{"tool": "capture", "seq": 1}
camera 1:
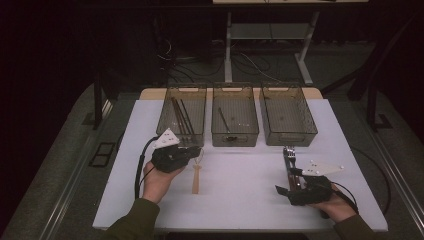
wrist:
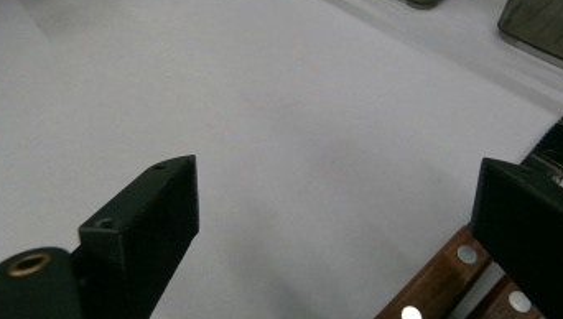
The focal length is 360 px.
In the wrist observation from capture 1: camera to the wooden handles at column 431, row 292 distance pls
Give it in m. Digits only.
0.106
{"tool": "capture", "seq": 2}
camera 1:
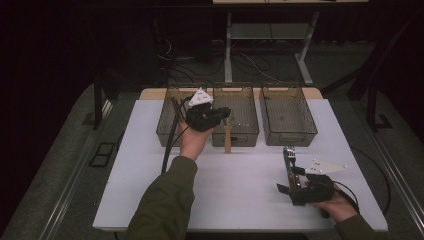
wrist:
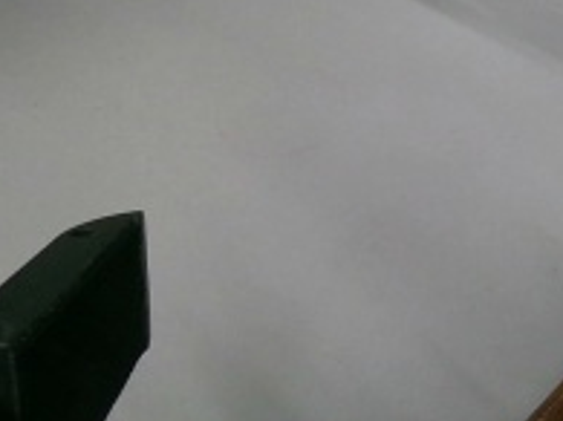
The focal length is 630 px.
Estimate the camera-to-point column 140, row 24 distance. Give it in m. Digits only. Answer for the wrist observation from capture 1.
0.227
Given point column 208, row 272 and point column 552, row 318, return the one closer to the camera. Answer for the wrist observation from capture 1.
point column 552, row 318
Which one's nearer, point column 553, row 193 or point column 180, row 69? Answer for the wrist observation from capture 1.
point column 553, row 193
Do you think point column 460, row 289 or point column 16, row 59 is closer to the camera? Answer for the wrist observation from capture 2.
point column 460, row 289
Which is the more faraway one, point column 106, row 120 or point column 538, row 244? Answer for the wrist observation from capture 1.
point column 106, row 120
